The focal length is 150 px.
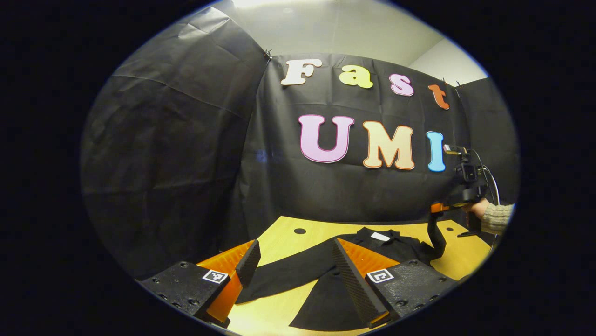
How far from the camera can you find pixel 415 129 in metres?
0.657

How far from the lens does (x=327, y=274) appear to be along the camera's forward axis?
287 mm

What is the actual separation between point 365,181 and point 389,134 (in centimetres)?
33.6

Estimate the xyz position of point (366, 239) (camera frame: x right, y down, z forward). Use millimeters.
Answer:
(249, 286, 438)

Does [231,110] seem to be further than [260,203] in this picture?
No

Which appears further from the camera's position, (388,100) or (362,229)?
(388,100)

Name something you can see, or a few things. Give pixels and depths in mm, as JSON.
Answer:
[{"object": "table", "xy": [279, 238], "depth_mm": 490}, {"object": "garment", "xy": [321, 261], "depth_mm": 348}]

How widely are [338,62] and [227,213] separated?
4.487 ft

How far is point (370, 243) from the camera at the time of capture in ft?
1.302

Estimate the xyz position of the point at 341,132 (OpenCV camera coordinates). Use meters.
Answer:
(0.235, -0.229, 0.756)

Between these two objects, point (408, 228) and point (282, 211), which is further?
point (282, 211)

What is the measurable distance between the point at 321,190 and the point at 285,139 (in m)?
0.386

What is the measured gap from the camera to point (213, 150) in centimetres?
59.5

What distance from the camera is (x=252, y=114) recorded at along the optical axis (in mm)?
872

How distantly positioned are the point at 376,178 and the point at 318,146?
371mm

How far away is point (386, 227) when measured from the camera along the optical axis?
581 mm

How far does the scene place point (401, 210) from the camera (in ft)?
2.226

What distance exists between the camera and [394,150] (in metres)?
0.688
